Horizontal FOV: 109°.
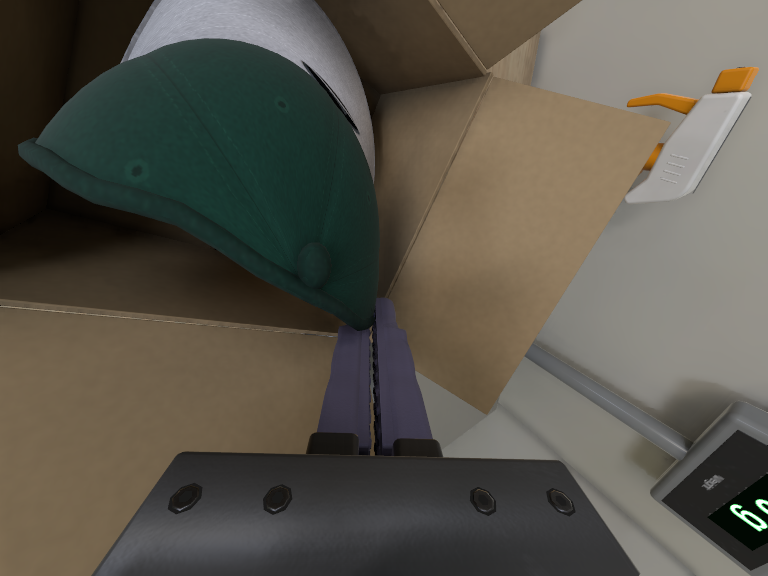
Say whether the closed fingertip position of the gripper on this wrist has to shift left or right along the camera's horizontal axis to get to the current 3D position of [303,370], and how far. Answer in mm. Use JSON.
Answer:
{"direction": "left", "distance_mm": 43}

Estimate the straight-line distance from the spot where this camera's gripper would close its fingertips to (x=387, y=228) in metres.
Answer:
0.085

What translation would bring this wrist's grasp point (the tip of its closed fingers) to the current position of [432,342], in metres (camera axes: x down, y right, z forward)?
(0.027, 0.044, 0.036)

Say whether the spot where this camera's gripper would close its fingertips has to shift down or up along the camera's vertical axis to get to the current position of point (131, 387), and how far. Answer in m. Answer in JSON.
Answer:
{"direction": "down", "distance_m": 0.030}

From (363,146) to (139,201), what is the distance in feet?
0.539

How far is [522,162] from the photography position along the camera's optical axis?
175mm

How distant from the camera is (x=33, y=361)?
0.345 ft

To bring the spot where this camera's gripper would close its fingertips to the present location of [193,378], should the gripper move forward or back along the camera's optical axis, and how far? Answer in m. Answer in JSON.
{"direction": "back", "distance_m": 0.033}

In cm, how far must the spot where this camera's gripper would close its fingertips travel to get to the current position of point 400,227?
7.8

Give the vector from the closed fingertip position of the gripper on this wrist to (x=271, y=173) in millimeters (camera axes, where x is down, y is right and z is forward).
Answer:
(-45, -23, -92)

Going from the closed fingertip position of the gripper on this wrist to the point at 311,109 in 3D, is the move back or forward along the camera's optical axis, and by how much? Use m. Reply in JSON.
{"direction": "back", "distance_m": 0.075}

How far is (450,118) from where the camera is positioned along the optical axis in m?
0.196

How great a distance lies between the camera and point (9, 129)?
0.423ft

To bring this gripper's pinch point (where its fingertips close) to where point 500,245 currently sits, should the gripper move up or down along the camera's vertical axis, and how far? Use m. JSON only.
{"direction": "up", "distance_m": 0.041}

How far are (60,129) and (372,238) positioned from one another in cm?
9.2

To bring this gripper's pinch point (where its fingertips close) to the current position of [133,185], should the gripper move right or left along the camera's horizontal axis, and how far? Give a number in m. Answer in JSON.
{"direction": "left", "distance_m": 0.049}

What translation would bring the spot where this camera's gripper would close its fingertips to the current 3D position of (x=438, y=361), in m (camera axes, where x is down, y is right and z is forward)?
(0.041, 0.048, 0.035)

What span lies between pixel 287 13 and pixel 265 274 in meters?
0.158

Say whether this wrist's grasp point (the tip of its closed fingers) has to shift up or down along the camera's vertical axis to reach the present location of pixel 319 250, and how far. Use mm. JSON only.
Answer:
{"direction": "up", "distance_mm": 24}

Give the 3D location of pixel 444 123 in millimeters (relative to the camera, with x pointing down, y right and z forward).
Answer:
(-119, 44, 199)
